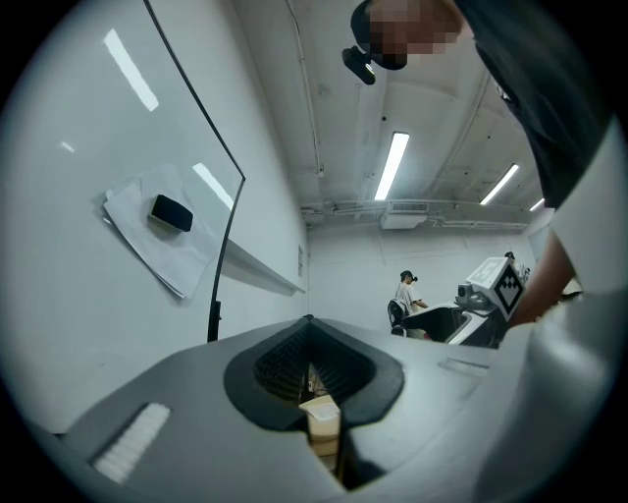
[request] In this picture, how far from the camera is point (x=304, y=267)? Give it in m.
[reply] 3.105 metres.
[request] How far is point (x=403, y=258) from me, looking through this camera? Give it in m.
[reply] 3.290 metres.
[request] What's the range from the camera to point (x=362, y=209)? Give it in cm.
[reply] 323.9 centimetres.
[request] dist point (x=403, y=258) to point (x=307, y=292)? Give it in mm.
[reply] 2473 millimetres.
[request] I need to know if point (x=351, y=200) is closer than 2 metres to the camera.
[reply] No.
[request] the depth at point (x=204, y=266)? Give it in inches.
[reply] 16.1 inches.
